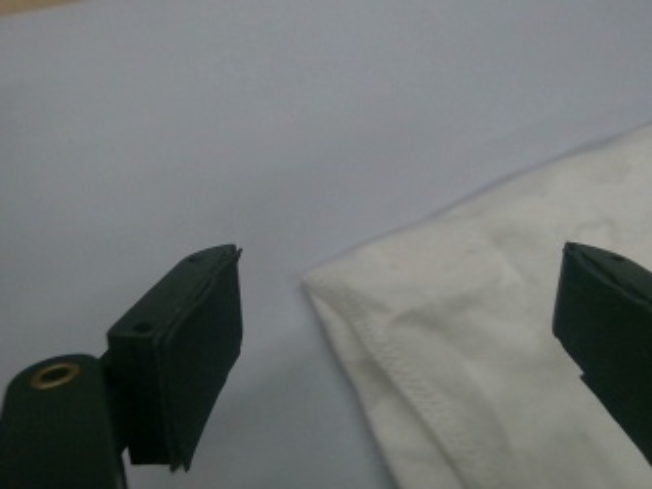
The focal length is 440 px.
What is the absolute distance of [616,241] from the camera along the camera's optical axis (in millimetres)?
149

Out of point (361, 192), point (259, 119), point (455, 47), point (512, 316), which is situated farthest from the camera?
point (455, 47)

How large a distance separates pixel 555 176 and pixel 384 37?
11.3 centimetres

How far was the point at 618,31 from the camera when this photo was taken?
23.4cm

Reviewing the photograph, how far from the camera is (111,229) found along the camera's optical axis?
0.151 meters

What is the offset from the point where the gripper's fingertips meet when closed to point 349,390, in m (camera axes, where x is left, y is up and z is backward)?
(0.010, -0.034, -0.010)

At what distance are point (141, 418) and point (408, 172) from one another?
0.129 metres

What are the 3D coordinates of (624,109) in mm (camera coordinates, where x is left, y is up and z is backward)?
(-136, 62, -193)

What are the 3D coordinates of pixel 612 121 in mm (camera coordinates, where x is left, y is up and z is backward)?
(-127, 55, -187)

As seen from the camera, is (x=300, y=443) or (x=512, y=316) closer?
(x=300, y=443)

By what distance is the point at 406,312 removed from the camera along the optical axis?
0.443 feet

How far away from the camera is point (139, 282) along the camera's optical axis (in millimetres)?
140

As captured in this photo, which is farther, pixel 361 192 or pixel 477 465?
pixel 361 192

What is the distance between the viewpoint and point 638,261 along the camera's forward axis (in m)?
0.145

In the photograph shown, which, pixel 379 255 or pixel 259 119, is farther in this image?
pixel 259 119

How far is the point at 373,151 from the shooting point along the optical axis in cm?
17.5

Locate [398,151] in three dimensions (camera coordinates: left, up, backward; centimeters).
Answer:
(-2.9, 3.7, -17.4)

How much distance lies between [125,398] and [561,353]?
0.116 meters

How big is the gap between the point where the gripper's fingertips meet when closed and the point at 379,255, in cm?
3.5

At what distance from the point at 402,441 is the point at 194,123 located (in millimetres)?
142

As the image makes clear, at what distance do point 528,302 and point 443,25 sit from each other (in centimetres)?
16.5

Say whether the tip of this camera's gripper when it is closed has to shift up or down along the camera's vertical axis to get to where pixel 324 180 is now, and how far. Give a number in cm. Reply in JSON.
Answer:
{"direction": "up", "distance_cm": 3.0}

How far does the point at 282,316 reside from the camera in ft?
0.438

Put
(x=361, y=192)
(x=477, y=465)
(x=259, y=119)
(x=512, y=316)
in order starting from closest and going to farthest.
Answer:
1. (x=477, y=465)
2. (x=512, y=316)
3. (x=361, y=192)
4. (x=259, y=119)

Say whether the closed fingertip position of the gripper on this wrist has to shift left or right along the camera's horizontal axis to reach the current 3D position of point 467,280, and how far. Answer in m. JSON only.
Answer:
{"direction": "right", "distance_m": 0.029}

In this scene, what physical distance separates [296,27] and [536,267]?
0.168 metres

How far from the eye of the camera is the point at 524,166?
6.67 inches
